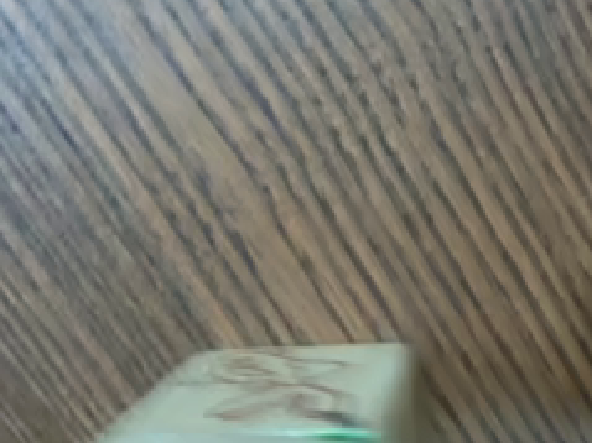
Is pixel (251, 379) further away from the camera than pixel (65, 412)?
no
How far is pixel (424, 273) from where the picture was taken?
~4.1 in
What distance is pixel (442, 65) from the camera at?
~3.9 in
What's the z-distance of pixel (253, 149) from the camera?
~4.2 in
Please tell me the depth of pixel (211, 196) as seen from the camera.
~4.2 in
Report the depth value at pixel (437, 278).
~4.0 in
distance from pixel (251, 379) to pixel (65, 412)?
~1.4 in
